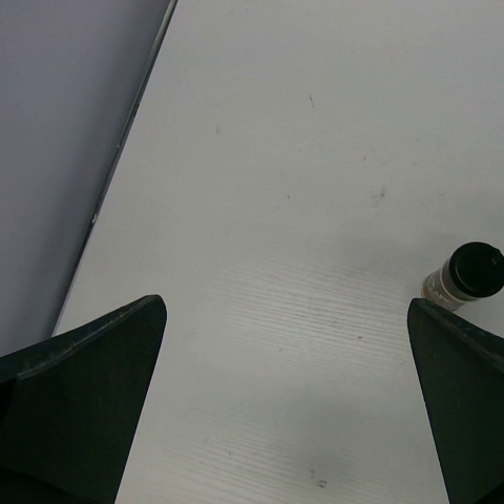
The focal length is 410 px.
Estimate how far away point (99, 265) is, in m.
0.422
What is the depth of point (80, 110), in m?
0.442
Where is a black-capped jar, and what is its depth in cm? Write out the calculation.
Location: (475, 273)
Edge pixels: (448, 259), (483, 297)
Apparent size = √((483 - 448)² + (297 - 259)²) = 52 px
Actual size ≈ 3.5 cm
Depth = focal length · actual size / apparent size = 410 · 3.5 / 52 = 27.6 cm
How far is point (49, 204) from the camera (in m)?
0.428
